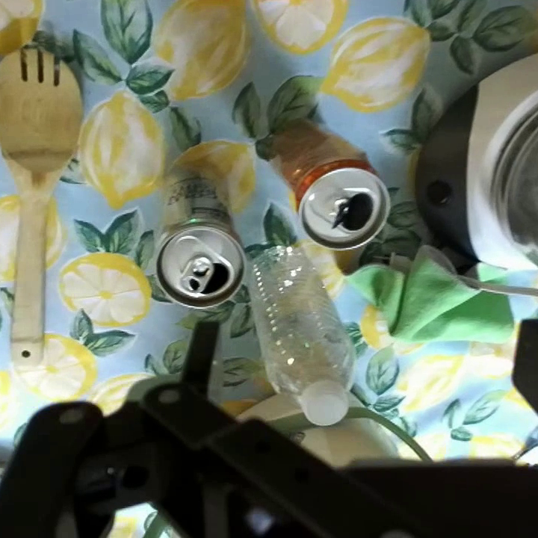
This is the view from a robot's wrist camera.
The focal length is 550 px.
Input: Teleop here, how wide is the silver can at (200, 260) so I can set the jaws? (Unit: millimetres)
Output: Around 46 mm across.
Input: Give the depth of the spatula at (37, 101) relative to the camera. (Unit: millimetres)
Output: Depth: 407 mm.
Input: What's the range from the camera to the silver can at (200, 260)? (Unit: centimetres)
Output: Around 32.4 cm.
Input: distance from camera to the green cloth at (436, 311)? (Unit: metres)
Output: It's 0.488 m away.
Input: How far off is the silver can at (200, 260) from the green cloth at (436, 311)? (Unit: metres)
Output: Roughly 0.253 m in a straight line.
